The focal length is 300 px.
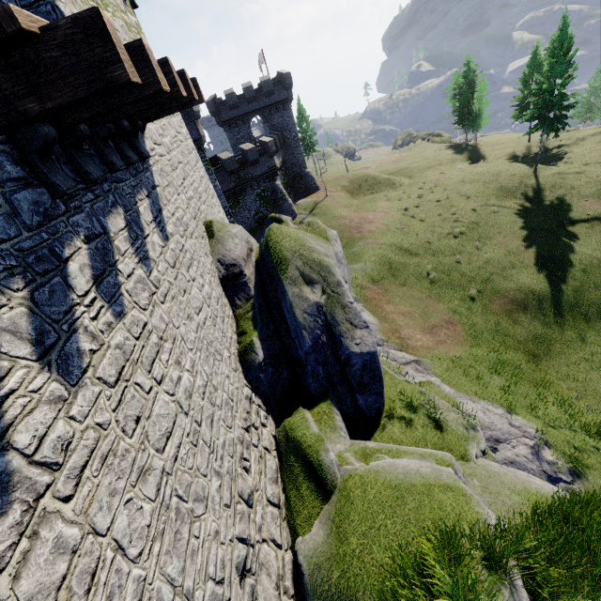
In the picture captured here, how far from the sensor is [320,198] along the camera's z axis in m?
43.1

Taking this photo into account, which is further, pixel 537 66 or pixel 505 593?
pixel 537 66

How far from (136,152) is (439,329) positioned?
2082cm

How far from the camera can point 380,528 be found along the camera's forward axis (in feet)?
19.1

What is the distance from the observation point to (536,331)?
22781 millimetres

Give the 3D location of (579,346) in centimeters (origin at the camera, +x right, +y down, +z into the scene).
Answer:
(2009, 334, 2161)

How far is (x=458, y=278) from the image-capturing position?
2648 cm

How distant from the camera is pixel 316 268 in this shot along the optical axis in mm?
10758

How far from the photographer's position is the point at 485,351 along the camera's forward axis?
67.5ft

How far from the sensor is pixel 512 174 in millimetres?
38188

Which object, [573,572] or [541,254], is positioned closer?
[573,572]

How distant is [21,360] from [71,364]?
544 mm

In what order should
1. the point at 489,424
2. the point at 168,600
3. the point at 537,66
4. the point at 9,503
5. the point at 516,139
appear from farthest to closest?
the point at 516,139, the point at 537,66, the point at 489,424, the point at 168,600, the point at 9,503

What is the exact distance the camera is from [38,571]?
7.64ft

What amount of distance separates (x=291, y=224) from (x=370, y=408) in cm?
828

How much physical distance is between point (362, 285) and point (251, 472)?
1858 centimetres

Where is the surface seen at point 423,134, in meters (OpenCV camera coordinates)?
(30.05, -40.64, 73.69)

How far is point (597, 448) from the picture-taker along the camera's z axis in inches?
542

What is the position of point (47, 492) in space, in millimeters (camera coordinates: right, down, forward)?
(-2179, 1654, 2588)

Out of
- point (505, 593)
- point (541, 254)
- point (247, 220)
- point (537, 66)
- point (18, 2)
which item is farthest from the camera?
point (537, 66)

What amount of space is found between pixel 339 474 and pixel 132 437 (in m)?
5.49

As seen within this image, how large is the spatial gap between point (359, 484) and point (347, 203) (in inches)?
1534

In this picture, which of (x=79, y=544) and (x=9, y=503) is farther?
(x=79, y=544)
